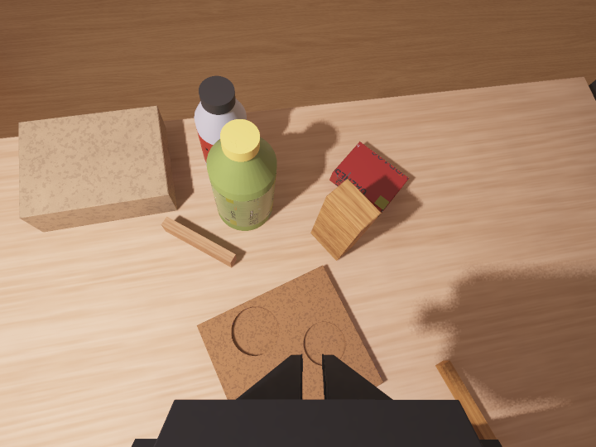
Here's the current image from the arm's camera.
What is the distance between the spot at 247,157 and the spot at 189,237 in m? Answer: 0.131
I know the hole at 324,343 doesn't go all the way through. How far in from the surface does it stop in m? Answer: 0.004
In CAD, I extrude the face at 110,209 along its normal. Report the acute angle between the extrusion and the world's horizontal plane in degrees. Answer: 0
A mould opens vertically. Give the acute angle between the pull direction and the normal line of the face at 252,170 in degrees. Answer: 59
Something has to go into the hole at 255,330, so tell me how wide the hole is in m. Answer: 0.046
